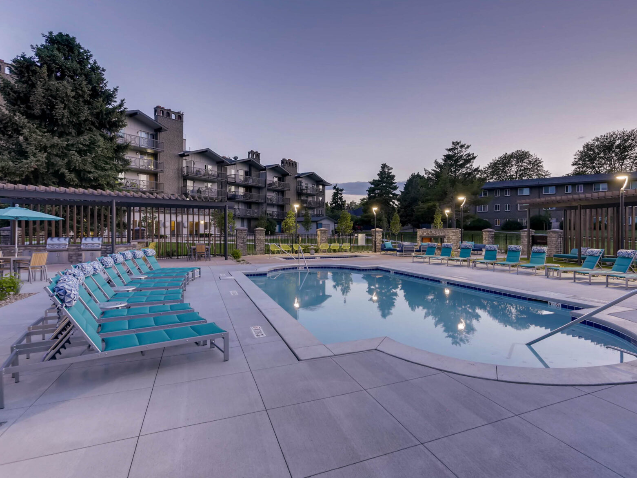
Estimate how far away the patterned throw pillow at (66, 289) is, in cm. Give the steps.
Edges: (66, 275), (66, 307)
Actual size ≈ 32.3 cm
Size in the image = 307 - 275 = 32 px
Focal length ≈ 330 px
Depth = focal length · actual size / size in the image = 330 · 32.3 / 32 = 333.1 cm
